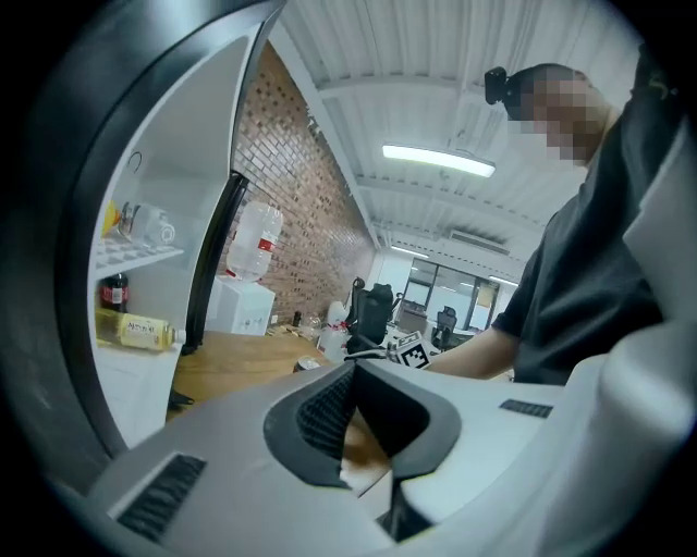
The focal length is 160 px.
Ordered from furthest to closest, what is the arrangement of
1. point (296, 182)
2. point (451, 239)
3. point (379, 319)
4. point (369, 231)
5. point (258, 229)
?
point (369, 231) → point (451, 239) → point (379, 319) → point (296, 182) → point (258, 229)

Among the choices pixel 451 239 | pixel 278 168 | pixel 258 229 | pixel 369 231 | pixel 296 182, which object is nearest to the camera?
pixel 258 229

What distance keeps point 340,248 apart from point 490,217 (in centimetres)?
257.9

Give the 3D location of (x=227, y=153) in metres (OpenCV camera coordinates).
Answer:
(-0.227, -0.227, 0.216)

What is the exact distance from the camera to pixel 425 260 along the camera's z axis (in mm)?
4378

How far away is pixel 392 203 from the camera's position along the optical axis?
3.07 metres

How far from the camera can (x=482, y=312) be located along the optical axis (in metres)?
3.85

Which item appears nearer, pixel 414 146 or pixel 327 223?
pixel 414 146

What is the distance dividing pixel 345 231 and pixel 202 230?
2.53 metres

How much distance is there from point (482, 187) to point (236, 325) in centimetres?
311.4

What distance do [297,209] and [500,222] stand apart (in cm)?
331.3

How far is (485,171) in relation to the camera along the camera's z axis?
116.1 centimetres

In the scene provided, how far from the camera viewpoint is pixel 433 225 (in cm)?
333.9

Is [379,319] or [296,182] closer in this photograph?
[296,182]

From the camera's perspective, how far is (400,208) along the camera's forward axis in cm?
315.1

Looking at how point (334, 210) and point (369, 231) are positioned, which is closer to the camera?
point (334, 210)

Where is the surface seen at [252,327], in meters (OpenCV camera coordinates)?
(-0.561, 0.292, 0.833)

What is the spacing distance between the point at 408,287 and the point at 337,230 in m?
2.90

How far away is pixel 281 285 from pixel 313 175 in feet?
4.05

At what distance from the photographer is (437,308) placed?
4263 millimetres

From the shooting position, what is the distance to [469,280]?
13.344 feet

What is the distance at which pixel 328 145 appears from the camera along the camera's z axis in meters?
1.59

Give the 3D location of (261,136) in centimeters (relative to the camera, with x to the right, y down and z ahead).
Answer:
(-65.0, -103.4, 89.7)
